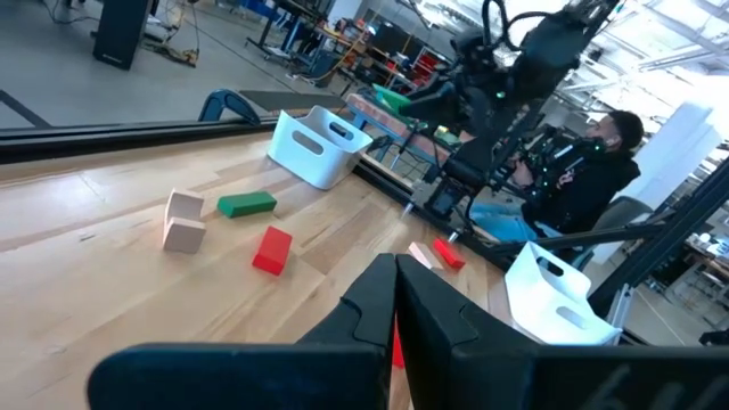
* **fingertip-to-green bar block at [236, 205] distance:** 36cm
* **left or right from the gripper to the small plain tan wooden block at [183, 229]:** left
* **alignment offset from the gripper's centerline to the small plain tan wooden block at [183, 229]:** left: 18cm; down: 7cm
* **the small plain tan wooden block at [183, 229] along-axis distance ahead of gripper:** 21cm
